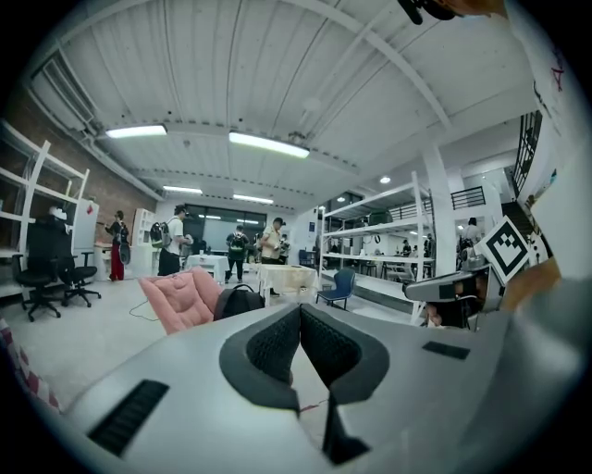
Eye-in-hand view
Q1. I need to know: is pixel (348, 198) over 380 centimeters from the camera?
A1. Yes.

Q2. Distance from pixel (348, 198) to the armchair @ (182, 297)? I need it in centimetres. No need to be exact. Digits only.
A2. 766

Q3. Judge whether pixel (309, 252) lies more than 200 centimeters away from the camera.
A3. Yes.

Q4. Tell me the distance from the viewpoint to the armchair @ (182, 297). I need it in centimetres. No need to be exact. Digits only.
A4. 65

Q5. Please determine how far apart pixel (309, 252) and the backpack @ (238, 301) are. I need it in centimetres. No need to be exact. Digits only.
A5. 504

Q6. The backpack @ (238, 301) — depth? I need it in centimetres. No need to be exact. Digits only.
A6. 79

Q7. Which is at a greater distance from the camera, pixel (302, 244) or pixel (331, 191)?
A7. pixel (302, 244)

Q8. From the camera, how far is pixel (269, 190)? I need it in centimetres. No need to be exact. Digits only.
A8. 410

